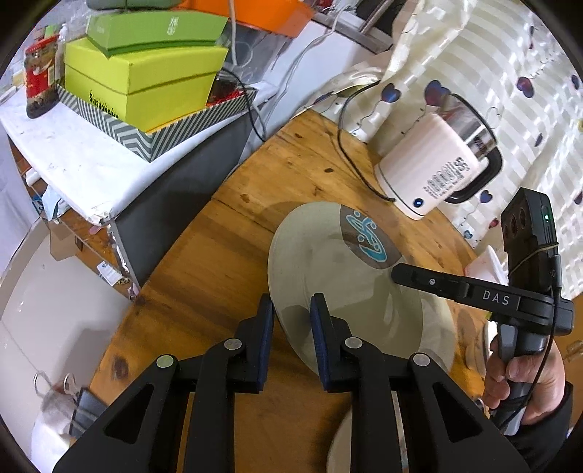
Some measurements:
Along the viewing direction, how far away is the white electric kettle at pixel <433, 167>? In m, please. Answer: 0.300 m
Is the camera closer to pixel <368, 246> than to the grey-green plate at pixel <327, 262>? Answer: No
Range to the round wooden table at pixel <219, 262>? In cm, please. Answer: 17.7 cm
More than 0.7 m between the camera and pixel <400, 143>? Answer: No
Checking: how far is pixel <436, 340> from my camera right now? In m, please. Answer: 0.237 m
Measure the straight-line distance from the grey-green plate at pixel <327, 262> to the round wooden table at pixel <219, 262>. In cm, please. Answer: 8.6 cm
